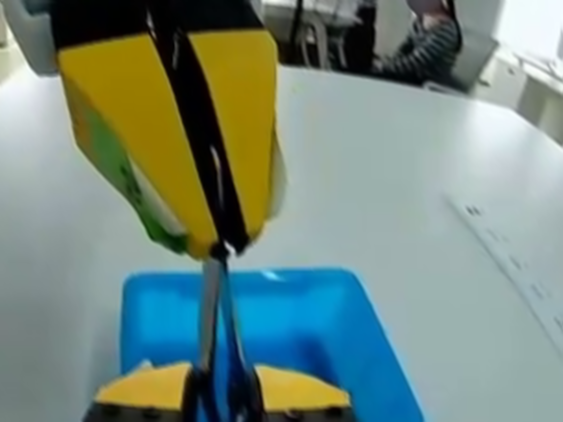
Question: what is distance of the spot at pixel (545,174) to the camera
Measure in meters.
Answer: About 0.58 m.

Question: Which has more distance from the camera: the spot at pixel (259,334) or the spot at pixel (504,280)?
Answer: The spot at pixel (504,280).

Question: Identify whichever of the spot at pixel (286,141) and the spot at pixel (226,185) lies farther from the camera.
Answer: The spot at pixel (286,141).

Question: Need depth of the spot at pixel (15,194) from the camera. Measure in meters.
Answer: About 0.27 m.

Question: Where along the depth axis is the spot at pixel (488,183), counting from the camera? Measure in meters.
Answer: About 0.48 m.

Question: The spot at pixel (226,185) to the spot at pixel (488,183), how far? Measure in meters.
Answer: About 0.50 m.

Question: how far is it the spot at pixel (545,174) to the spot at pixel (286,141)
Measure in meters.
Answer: About 0.49 m.

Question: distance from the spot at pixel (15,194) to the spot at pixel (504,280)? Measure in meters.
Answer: About 0.44 m.

